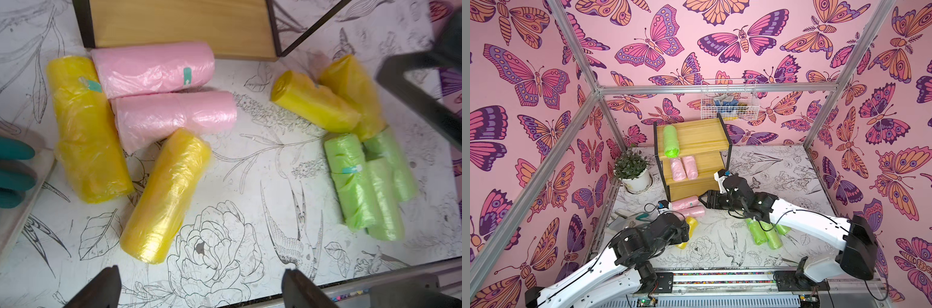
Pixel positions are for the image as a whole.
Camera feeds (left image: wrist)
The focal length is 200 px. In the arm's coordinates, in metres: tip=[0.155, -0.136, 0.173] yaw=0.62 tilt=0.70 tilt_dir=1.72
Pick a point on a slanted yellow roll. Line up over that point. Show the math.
Slanted yellow roll: at (167, 194)
Where the gripper would land: (160, 234)
Error right in the picture ~ 0.007 m
Error up in the picture ~ 0.038 m
Picture right, in the arm's axes = (cos(yaw), sin(yaw)) = (cos(0.62), sin(0.62)) = (0.814, 0.581)
Picture up, in the arm's axes = (-sin(yaw), cos(yaw)) = (-0.581, 0.814)
Move = error right * picture right + error up * picture up = 0.007 * (0.814, 0.581) + 0.038 * (-0.581, 0.814) = (-0.016, 0.035) m
Goal = tip + move = (0.155, -0.136) + (-0.016, 0.035) = (0.139, -0.101) m
Length of the move = sqrt((-0.016)**2 + 0.035**2) = 0.038 m
Lined up before the move (within 0.02 m)? 0.038 >= 0.02, so no
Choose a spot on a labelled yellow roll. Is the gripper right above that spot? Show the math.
Labelled yellow roll: at (86, 128)
Where the gripper would land: (160, 234)
Error right in the picture ~ -0.073 m
Error up in the picture ~ 0.098 m
Picture right, in the arm's axes = (cos(yaw), sin(yaw)) = (cos(0.62), sin(0.62)) = (0.814, 0.581)
Picture up, in the arm's axes = (-sin(yaw), cos(yaw)) = (-0.581, 0.814)
Move = error right * picture right + error up * picture up = -0.073 * (0.814, 0.581) + 0.098 * (-0.581, 0.814) = (-0.116, 0.037) m
Goal = tip + move = (0.155, -0.136) + (-0.116, 0.037) = (0.039, -0.099) m
Length of the move = sqrt((-0.116)**2 + 0.037**2) = 0.122 m
Lined up (within 0.02 m)? 0.122 >= 0.02, so no
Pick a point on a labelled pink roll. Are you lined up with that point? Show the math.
Labelled pink roll: at (151, 69)
Where the gripper would land: (160, 234)
Error right in the picture ~ -0.014 m
Error up in the picture ~ 0.170 m
Picture right, in the arm's axes = (cos(yaw), sin(yaw)) = (cos(0.62), sin(0.62)) = (0.814, 0.581)
Picture up, in the arm's axes = (-sin(yaw), cos(yaw)) = (-0.581, 0.814)
Move = error right * picture right + error up * picture up = -0.014 * (0.814, 0.581) + 0.170 * (-0.581, 0.814) = (-0.110, 0.130) m
Goal = tip + move = (0.155, -0.136) + (-0.110, 0.130) = (0.045, -0.006) m
Length of the move = sqrt((-0.110)**2 + 0.130**2) = 0.170 m
Lined up (within 0.02 m)? 0.170 >= 0.02, so no
